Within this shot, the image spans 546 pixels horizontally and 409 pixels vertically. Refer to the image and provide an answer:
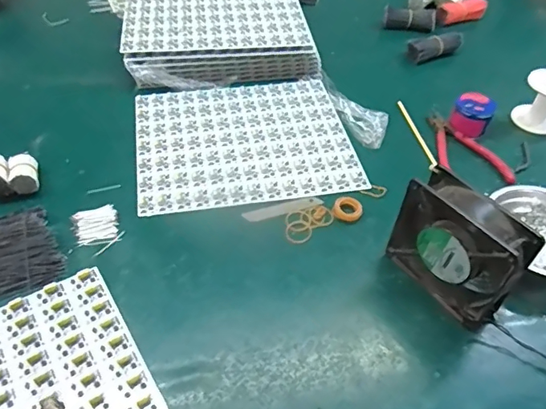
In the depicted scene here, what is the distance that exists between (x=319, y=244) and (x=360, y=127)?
21.6 cm

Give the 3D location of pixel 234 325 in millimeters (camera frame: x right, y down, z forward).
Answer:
(-39, 122, 486)

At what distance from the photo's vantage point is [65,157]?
0.636m

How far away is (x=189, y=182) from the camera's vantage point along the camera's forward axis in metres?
0.614

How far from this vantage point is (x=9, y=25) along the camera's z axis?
82.9cm

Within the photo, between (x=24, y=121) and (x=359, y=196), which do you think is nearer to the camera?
(x=359, y=196)

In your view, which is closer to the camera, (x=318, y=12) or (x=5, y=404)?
(x=5, y=404)

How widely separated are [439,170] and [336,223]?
0.466 ft

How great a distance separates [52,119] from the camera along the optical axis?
696mm

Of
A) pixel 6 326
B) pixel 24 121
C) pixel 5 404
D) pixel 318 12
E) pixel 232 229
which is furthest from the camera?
pixel 318 12

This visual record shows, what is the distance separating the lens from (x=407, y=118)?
70.7cm

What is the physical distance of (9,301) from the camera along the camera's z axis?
49.1 centimetres

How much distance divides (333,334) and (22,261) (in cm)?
33.9

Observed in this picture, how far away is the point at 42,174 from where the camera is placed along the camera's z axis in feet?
1.978

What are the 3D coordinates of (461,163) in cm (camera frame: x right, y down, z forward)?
(25.3, -5.6, 66.3)

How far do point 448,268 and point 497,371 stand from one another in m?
0.104

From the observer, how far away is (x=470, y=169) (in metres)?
0.654

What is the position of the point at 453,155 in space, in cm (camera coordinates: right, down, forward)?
(24.5, -6.7, 67.3)

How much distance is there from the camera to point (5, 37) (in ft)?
2.638

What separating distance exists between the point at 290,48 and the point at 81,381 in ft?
1.795

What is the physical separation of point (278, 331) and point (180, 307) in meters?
0.104

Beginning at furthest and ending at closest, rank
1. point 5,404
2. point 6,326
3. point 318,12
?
point 318,12 > point 6,326 > point 5,404

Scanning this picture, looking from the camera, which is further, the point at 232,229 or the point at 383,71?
the point at 383,71
